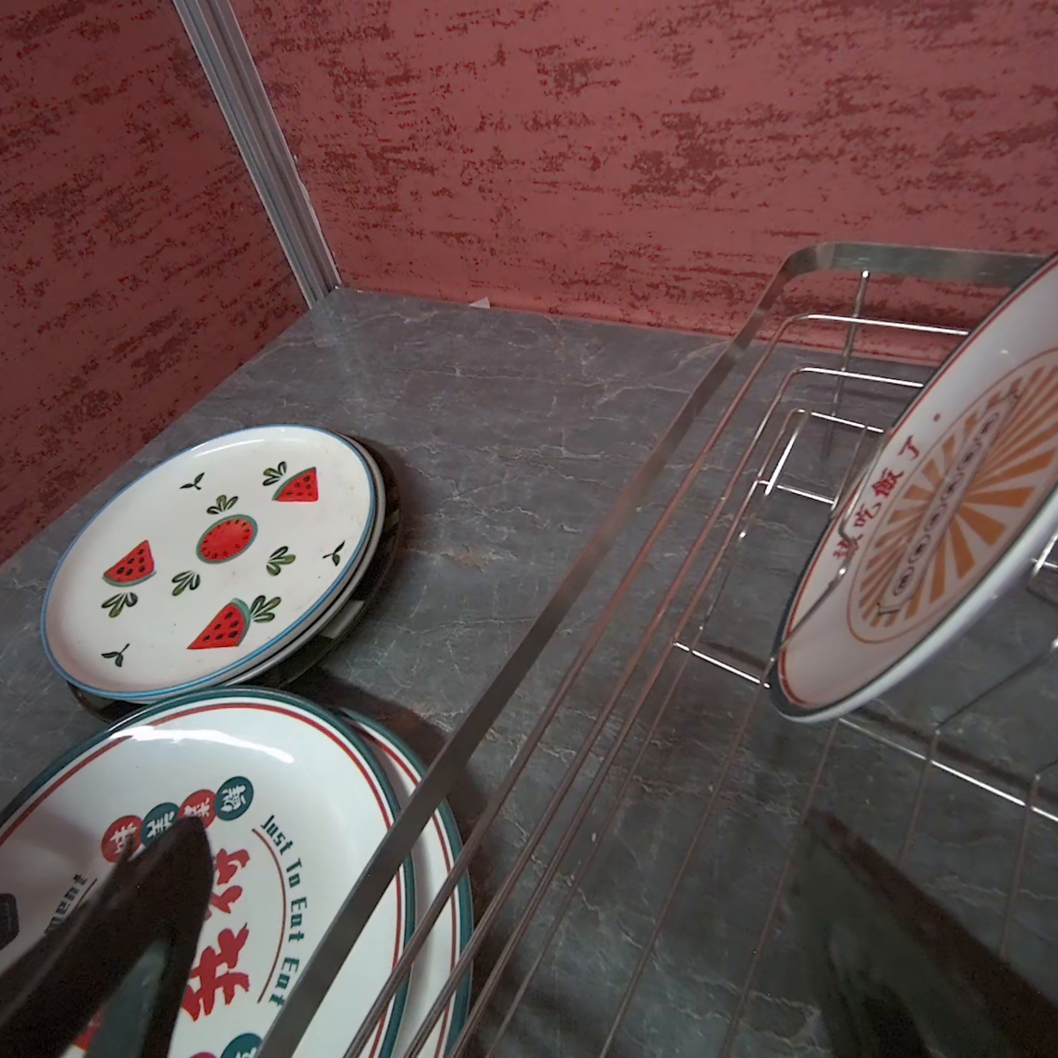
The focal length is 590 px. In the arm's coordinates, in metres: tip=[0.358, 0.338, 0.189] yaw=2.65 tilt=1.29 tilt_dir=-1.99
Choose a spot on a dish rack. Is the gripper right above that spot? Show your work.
Dish rack: pixel (635, 857)
Where the gripper would land: (606, 1032)
Offset right in the picture ≈ 0.020 m
Offset up in the picture ≈ 0.052 m
Picture right, in the arm's axes = (cos(yaw), sin(yaw)) = (cos(2.65), sin(2.65)) = (-0.882, 0.472)
Picture up, in the arm's axes = (-sin(yaw), cos(yaw)) = (-0.472, -0.882)
Move = offset right * picture right + offset up * picture up = 0.020 * (-0.882, 0.472) + 0.052 * (-0.472, -0.882) = (-0.042, -0.036) m
Target = tip + move = (0.358, 0.338) + (-0.042, -0.036) = (0.316, 0.302) m
Distance to move = sqrt((-0.042)^2 + (-0.036)^2) = 0.055 m
Lined up (within 0.02 m)? 0.055 >= 0.02, so no
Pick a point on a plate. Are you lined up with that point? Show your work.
Plate: pixel (993, 453)
Where the gripper would land: (606, 1032)
Offset right in the picture ≈ 0.146 m
Offset up in the picture ≈ 0.107 m
Picture right, in the arm's axes = (cos(yaw), sin(yaw)) = (cos(2.65), sin(2.65)) = (-0.882, 0.472)
Picture up, in the arm's axes = (-sin(yaw), cos(yaw)) = (-0.472, -0.882)
Move = offset right * picture right + offset up * picture up = 0.146 * (-0.882, 0.472) + 0.107 * (-0.472, -0.882) = (-0.179, -0.025) m
Target = tip + move = (0.358, 0.338) + (-0.179, -0.025) = (0.179, 0.313) m
Distance to move = sqrt((-0.179)^2 + (-0.025)^2) = 0.181 m
Lined up (within 0.02 m)? 0.181 >= 0.02, so no
